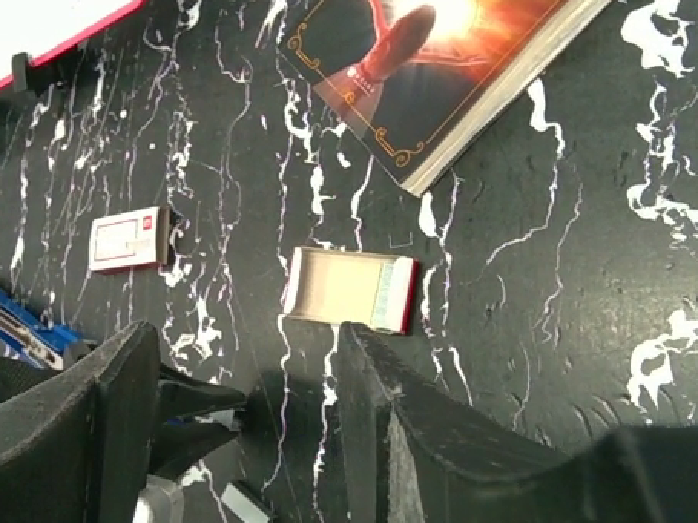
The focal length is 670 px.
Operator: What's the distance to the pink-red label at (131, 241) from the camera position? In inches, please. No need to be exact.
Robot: About 18 inches
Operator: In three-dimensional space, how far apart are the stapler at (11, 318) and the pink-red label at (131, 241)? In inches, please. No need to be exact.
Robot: About 5 inches
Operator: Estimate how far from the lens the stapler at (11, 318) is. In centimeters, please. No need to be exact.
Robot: About 49 centimeters
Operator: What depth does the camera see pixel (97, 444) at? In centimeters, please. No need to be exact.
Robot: About 10 centimeters
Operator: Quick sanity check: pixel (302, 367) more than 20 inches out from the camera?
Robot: No
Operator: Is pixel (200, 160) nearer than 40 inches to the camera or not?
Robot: Yes
